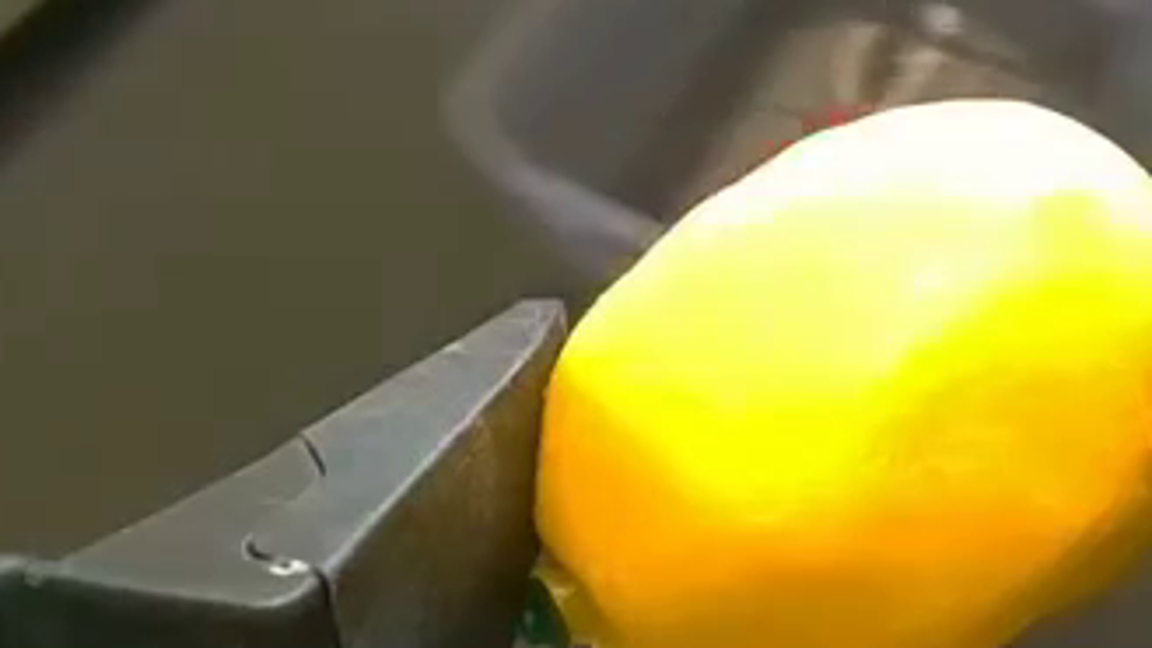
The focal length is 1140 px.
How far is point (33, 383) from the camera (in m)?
0.32
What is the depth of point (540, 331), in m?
0.10
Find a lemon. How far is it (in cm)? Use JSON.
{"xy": [877, 387], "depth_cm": 8.5}
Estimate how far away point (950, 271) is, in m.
0.09
